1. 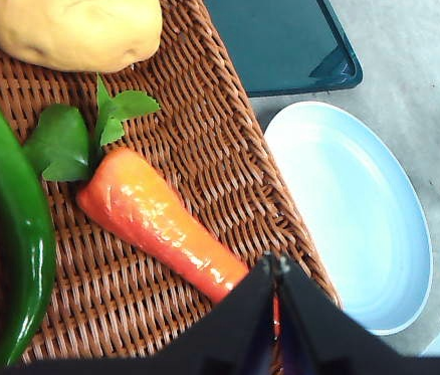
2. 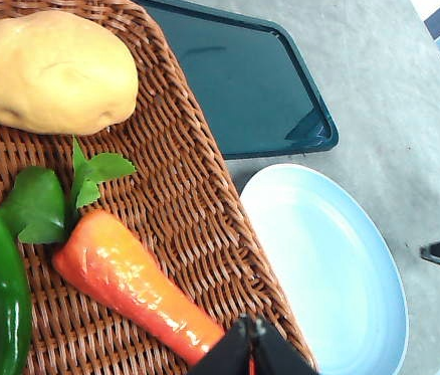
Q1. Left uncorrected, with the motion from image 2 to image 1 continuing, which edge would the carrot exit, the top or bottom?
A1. top

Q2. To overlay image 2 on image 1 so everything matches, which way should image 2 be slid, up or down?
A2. up

